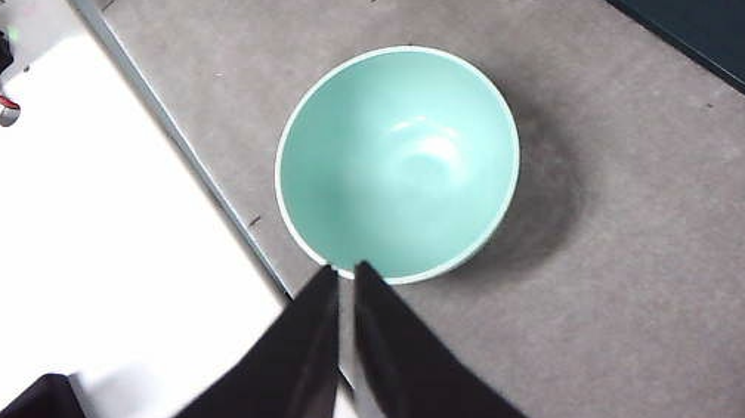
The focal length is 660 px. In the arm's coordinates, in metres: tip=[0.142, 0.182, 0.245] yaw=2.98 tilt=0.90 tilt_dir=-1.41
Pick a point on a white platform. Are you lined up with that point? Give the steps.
White platform: at (37, 262)
Spot straight below the gripper: (519, 394)
Error right in the image ≈ -0.295 m
Error up in the image ≈ 0.084 m
Image right, in the arm's axes = (cos(yaw), sin(yaw)) = (cos(2.98), sin(2.98)) = (-0.987, 0.161)
Image up, in the arm's axes = (-sin(yaw), cos(yaw)) = (-0.161, -0.987)
Move = error right × image right + error up × image up = -0.295 × (-0.987, 0.161) + 0.084 × (-0.161, -0.987) = (0.278, -0.130) m
Target = tip + move = (0.142, 0.182) + (0.278, -0.130) = (0.420, 0.052) m
Distance to move = √(0.278² + (-0.130)²) = 0.307 m
Lined up (within 0.02 m)? 0.307 ≥ 0.02, so no
